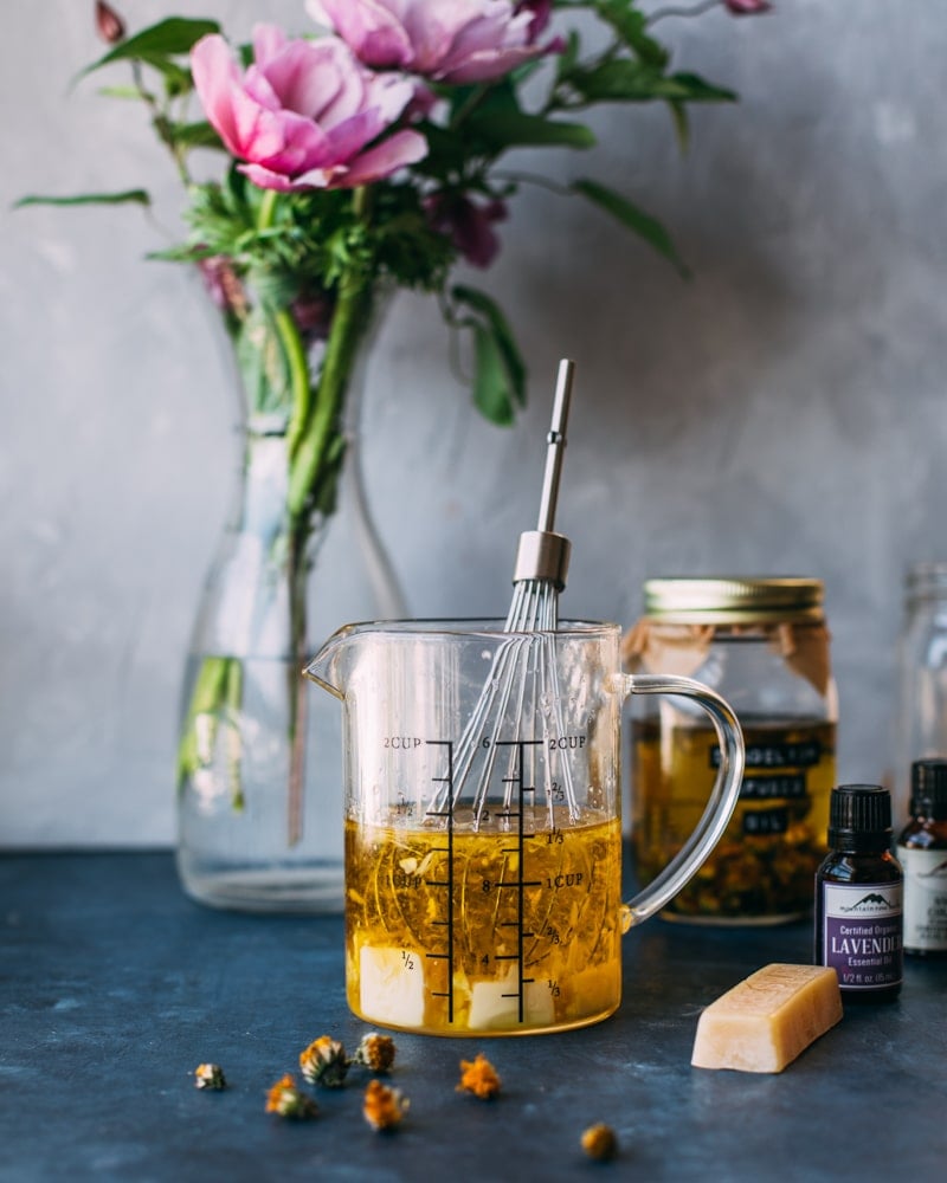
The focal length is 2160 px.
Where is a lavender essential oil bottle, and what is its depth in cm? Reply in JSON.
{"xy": [861, 896], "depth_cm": 72.7}
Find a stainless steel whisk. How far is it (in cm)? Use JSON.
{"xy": [524, 642], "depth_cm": 69.6}
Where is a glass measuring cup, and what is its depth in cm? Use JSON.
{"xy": [494, 820], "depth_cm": 69.0}
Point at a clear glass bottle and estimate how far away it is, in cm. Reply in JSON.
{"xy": [775, 731], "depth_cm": 82.0}
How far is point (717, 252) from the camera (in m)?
0.97
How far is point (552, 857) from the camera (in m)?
0.69
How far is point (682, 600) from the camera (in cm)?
82.5
